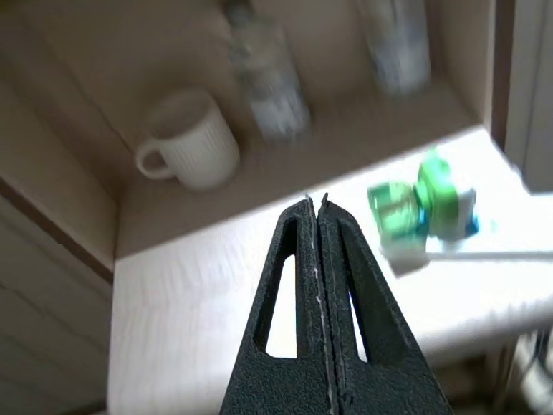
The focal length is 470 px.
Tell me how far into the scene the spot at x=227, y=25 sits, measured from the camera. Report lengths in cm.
Approx. 54.6 centimeters.

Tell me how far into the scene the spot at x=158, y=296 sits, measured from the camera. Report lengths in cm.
Approx. 54.4 centimeters.

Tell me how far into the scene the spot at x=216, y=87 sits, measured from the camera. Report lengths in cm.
Approx. 62.9 centimeters.

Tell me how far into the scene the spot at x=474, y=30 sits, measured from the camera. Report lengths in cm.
Approx. 49.6 centimeters.

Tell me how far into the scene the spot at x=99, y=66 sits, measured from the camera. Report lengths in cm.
Approx. 58.7 centimeters.

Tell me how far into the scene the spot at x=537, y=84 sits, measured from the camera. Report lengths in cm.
Approx. 77.0 centimeters.

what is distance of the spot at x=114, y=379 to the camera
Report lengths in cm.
Approx. 48.8 centimeters.

